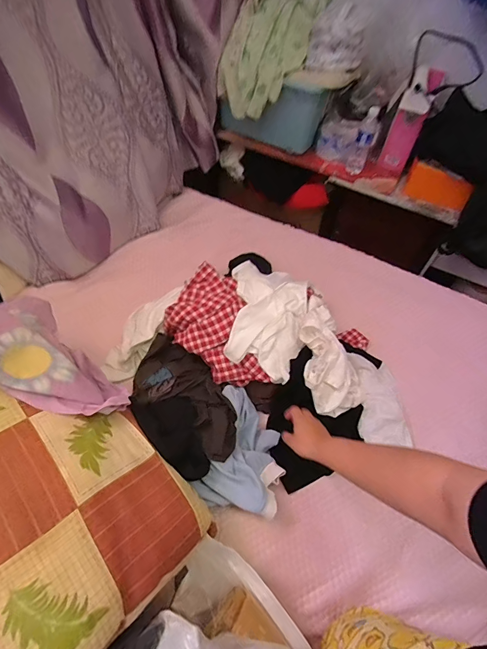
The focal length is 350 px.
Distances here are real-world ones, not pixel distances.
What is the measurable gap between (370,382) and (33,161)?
3.310 ft

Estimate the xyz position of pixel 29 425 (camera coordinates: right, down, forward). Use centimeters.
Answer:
(-34.1, 16.2, 55.8)

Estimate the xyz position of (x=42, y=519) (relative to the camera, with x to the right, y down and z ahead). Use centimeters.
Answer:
(-27.9, 27.1, 48.5)

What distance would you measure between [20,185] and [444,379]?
4.095ft

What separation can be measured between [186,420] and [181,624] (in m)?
0.32

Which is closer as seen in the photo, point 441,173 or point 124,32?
point 124,32

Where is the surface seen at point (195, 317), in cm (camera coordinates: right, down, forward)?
(-11.2, -1.7, 81.9)

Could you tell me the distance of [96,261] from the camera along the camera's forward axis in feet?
3.46

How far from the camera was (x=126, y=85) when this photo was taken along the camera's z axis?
103.5cm

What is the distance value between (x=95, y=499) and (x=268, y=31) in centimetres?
138.1

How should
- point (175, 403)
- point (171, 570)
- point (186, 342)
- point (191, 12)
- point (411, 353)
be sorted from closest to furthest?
point (171, 570), point (175, 403), point (186, 342), point (411, 353), point (191, 12)

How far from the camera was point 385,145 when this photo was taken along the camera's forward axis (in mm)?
1280

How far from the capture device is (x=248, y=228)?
1255mm

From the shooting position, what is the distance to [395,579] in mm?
710

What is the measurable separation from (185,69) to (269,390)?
117.6 centimetres

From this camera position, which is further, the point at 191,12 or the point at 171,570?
the point at 191,12

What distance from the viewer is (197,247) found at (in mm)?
1182

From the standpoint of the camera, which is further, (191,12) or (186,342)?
(191,12)

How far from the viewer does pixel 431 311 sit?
104.1 centimetres

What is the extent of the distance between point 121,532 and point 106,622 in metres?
0.10

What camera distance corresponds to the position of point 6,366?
0.57m

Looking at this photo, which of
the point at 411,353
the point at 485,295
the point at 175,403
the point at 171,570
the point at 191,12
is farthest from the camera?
the point at 485,295

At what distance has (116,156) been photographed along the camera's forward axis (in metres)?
1.03
